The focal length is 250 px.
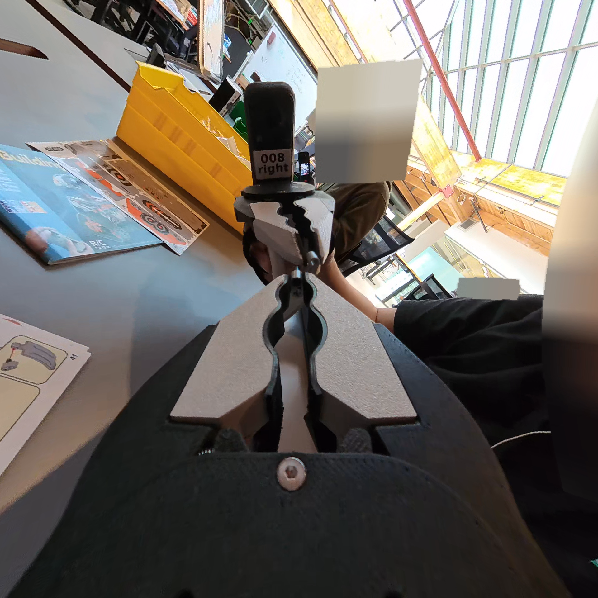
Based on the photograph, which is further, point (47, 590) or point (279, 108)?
point (279, 108)

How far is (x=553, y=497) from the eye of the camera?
0.230 meters

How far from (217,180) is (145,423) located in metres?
0.433

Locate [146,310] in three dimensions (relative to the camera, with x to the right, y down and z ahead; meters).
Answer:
(-0.137, 0.010, 0.226)

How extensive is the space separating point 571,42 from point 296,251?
6.826 meters

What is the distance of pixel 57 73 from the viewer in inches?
14.24

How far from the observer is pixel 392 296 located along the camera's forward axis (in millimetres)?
4980

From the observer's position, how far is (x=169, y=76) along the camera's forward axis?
16.98 inches

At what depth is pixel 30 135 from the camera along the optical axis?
0.830ft

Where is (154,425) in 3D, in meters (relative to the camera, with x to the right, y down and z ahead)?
(-0.036, 0.032, 0.063)

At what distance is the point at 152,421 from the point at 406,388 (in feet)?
0.224

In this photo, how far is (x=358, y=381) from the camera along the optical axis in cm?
7.3

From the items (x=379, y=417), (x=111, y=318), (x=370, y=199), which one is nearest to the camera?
(x=379, y=417)

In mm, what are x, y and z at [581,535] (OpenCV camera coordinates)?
(237, 198, 210)

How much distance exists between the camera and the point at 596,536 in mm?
207

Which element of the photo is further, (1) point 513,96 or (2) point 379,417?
(1) point 513,96

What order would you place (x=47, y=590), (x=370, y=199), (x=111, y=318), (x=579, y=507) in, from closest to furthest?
(x=47, y=590) < (x=111, y=318) < (x=579, y=507) < (x=370, y=199)

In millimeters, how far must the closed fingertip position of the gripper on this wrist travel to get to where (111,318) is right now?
157

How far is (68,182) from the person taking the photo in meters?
0.248

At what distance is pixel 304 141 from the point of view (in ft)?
10.639

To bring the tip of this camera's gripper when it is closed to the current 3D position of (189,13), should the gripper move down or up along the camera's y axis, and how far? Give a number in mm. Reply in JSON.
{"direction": "up", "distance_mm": 4516}

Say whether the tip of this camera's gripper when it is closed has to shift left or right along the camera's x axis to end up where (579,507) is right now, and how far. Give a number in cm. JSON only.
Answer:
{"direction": "right", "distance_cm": 24.6}

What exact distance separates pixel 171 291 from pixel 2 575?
20.0 cm

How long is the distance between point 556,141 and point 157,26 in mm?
6530

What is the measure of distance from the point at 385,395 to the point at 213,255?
1.130 feet

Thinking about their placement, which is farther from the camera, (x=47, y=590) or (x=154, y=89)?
(x=154, y=89)

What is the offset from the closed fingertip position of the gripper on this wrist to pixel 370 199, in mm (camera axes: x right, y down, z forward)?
(295, -398, 886)
